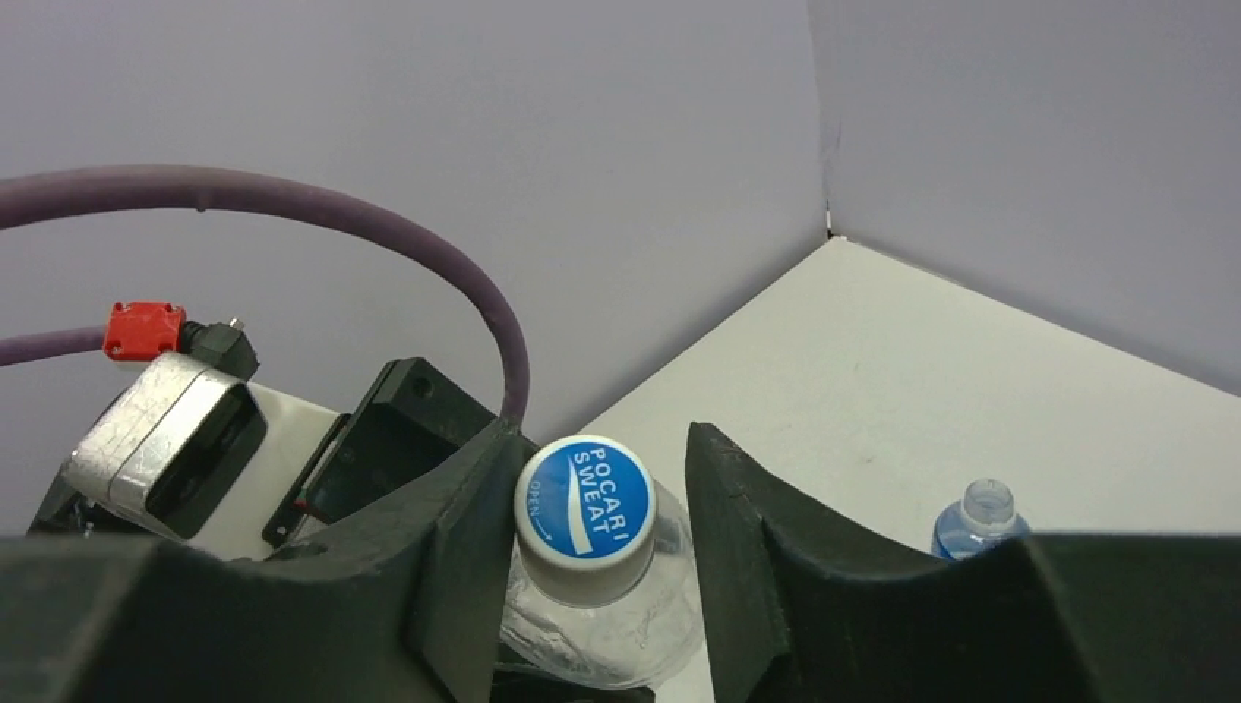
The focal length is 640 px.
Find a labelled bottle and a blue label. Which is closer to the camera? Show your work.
Labelled bottle: at (979, 520), depth ≈ 40.1 cm
Blue label: at (587, 498), depth ≈ 12.7 cm
Compare the depths: 12.7 < 40.1
Answer: blue label
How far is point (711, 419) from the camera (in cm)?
76.9
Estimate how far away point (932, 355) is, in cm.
74.2
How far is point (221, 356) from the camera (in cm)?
18.6
